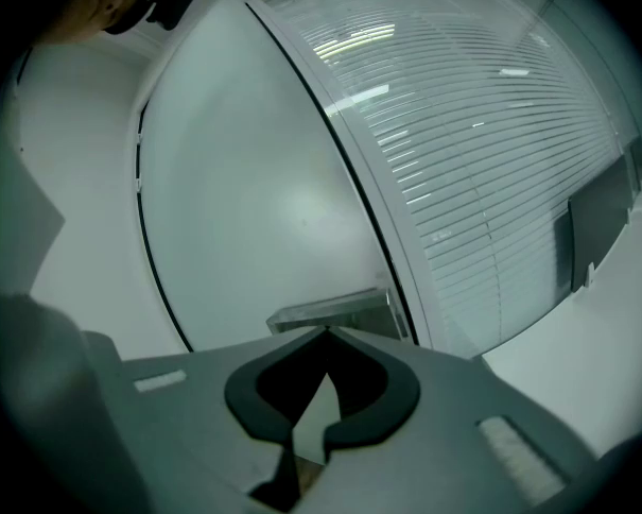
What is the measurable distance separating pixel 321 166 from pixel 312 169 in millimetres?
18

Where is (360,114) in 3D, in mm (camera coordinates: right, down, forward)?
(69, -258, 224)

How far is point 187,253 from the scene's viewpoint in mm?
433

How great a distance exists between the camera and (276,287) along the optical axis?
358 mm

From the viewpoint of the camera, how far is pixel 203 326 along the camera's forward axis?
486 millimetres

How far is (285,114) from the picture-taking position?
0.274 meters

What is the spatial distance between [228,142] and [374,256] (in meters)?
0.444

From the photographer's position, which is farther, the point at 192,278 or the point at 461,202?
the point at 192,278

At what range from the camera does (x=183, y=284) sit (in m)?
0.474

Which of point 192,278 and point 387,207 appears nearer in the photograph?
point 387,207

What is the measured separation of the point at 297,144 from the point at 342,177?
0.393 feet

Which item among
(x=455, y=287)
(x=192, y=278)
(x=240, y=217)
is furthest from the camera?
(x=192, y=278)

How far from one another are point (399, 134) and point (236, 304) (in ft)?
1.781

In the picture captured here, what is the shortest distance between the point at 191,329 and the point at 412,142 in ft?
2.951

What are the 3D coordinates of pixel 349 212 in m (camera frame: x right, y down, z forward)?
(0.053, -0.081, 0.285)

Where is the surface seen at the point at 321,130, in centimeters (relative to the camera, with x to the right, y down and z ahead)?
(-0.2, -25.0, 26.5)

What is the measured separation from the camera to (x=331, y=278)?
318mm

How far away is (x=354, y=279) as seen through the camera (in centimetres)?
30.5

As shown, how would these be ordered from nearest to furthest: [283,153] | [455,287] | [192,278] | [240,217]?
1. [455,287]
2. [283,153]
3. [240,217]
4. [192,278]

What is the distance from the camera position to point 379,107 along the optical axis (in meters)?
0.219

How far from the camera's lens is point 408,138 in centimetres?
22.2

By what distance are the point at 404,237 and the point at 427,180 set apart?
0.114 metres

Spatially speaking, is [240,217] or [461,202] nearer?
[461,202]
